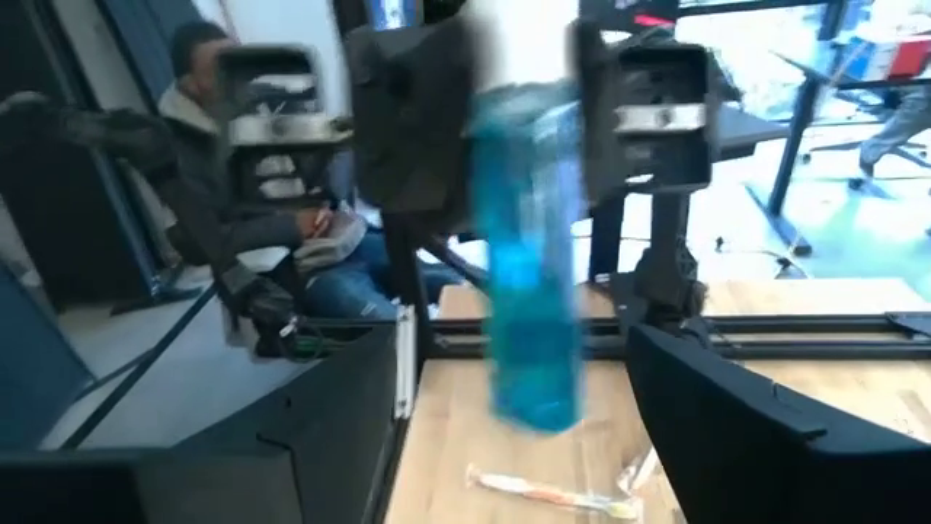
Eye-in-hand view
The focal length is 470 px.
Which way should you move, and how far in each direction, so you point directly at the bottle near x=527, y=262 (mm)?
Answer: right by 1 millimeter, then up by 20 millimeters
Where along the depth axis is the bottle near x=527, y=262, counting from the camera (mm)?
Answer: 101 millimeters
